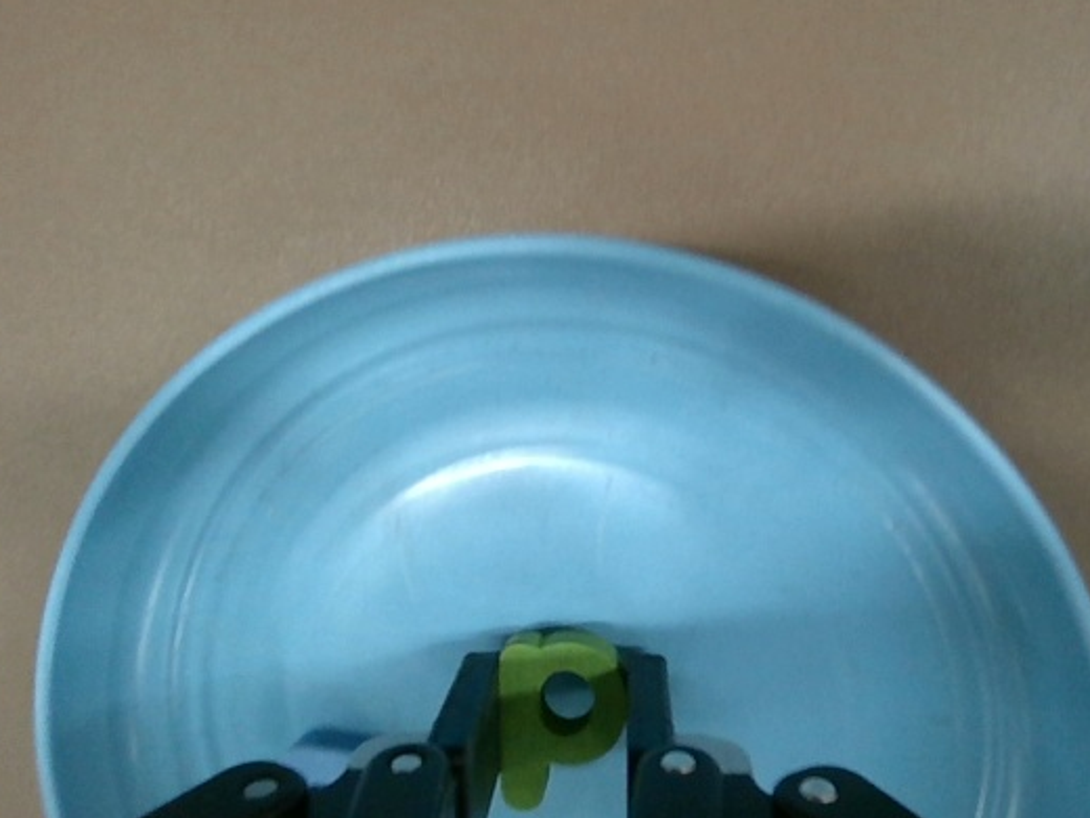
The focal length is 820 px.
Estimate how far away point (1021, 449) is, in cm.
15.5
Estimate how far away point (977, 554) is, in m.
0.141
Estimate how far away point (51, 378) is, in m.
0.177
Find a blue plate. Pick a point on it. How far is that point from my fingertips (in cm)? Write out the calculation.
Where the fingertips would meet: at (561, 731), depth ~ 16.4 cm
Blue plate: at (464, 445), depth ~ 16.2 cm
Ahead = object depth - fingertip depth = 16.2 - 16.4 = -0.2 cm
Right of the fingertips ~ -1.9 cm
Down from the fingertips ~ -5.8 cm
Distance = sqrt(ahead**2 + right**2 + down**2) = sqrt((-0.2)**2 + (-1.9)**2 + (-5.8)**2) = 6.1 cm
